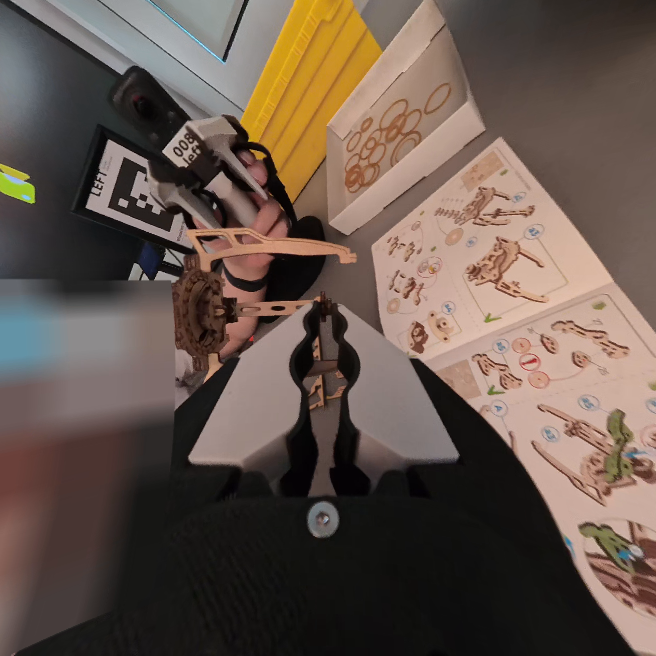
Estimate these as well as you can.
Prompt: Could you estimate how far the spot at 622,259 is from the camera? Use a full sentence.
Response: The spot at 622,259 sits 14.9 cm from the camera.

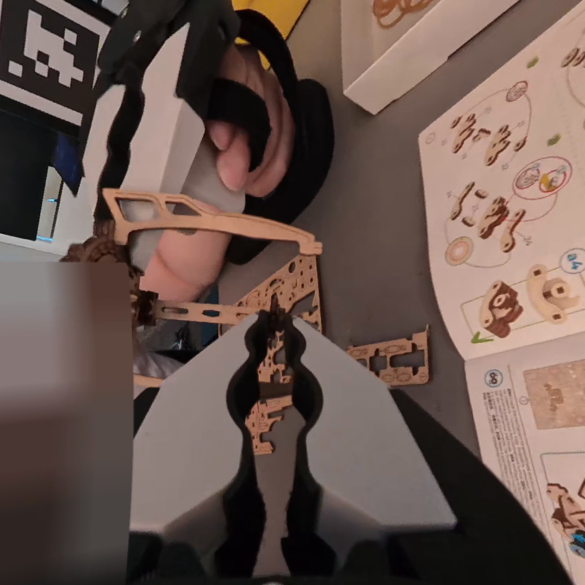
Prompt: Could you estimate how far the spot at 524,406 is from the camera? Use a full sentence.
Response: The spot at 524,406 sits 16.8 cm from the camera.

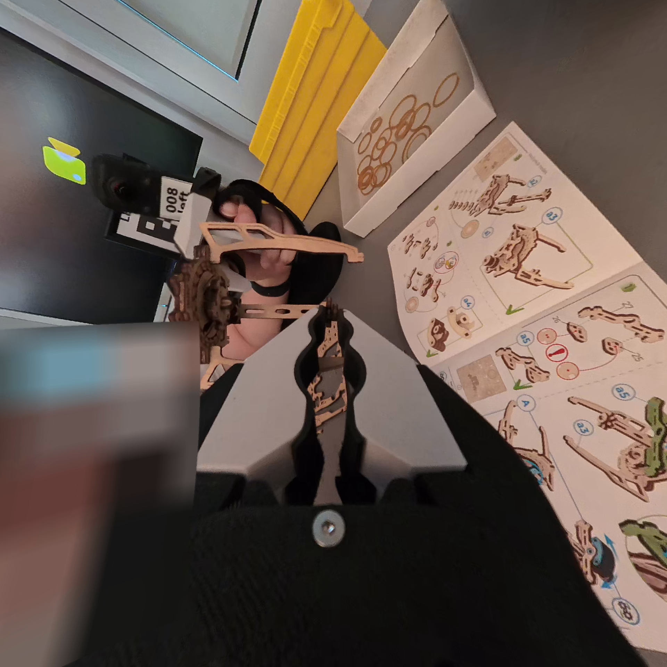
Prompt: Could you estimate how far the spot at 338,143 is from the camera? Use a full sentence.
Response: The spot at 338,143 sits 39.7 cm from the camera.

